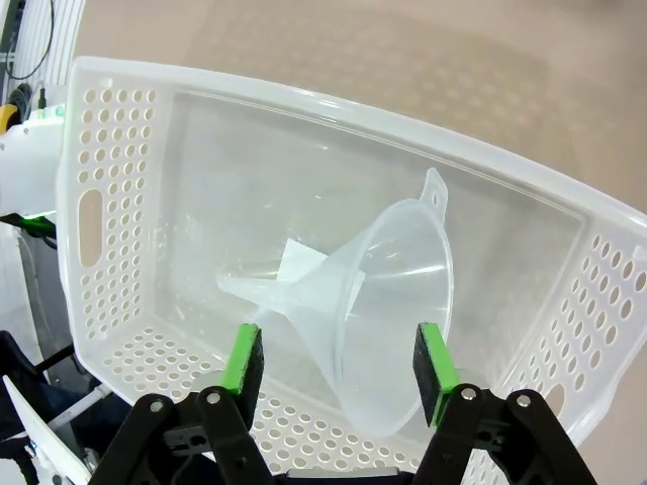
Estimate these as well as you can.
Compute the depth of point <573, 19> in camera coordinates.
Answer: Approx. 12.3 centimetres.
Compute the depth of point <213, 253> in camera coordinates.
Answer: Approx. 23.9 centimetres.
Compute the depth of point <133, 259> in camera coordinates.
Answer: Approx. 24.5 centimetres.
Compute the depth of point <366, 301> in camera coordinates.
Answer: Approx. 21.0 centimetres.
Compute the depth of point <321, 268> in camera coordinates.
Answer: Approx. 20.9 centimetres.
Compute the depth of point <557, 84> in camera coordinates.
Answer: Approx. 13.8 centimetres.
